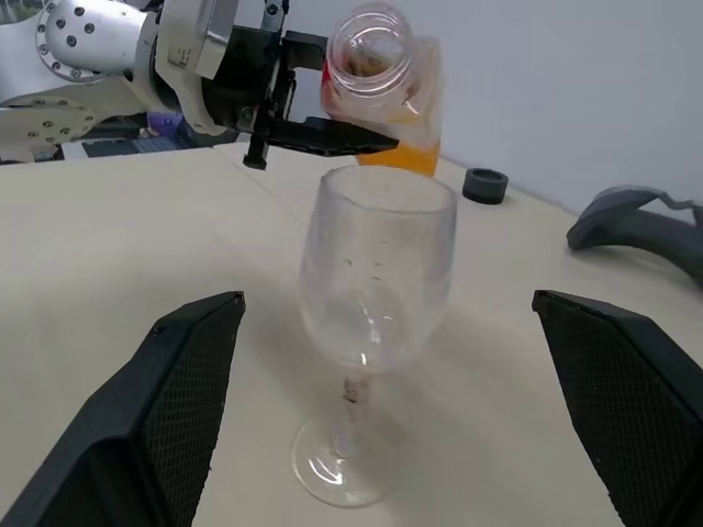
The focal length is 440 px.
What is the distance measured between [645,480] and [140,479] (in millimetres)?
75

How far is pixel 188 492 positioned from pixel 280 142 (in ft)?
0.708

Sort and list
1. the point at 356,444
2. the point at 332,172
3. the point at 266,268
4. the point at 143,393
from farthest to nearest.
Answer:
the point at 266,268
the point at 356,444
the point at 332,172
the point at 143,393

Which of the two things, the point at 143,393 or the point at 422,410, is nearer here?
the point at 143,393

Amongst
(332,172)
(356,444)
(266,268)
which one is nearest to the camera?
(332,172)

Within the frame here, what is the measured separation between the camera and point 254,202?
1.803 ft

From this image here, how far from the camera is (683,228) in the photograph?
477 mm

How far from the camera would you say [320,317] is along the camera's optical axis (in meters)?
0.193

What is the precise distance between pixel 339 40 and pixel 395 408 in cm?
23.0

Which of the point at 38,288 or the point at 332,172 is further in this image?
the point at 38,288

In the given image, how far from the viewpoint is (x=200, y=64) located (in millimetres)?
217

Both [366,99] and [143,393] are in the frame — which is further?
[366,99]

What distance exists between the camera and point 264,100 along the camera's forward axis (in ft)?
0.807

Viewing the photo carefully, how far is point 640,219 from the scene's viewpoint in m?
0.492

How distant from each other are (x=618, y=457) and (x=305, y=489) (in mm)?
206

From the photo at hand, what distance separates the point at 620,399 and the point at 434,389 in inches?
10.04

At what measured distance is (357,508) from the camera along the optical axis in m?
0.236

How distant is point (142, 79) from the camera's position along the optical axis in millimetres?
247

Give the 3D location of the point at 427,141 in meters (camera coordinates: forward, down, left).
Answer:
(0.255, -0.072, -0.050)

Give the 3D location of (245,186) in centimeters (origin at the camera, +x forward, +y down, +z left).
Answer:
(59.3, -10.5, 13.4)

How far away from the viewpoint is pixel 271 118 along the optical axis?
25.1 centimetres

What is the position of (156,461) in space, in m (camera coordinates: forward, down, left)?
(0.060, 0.028, 0.026)

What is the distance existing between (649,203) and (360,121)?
42.5 centimetres
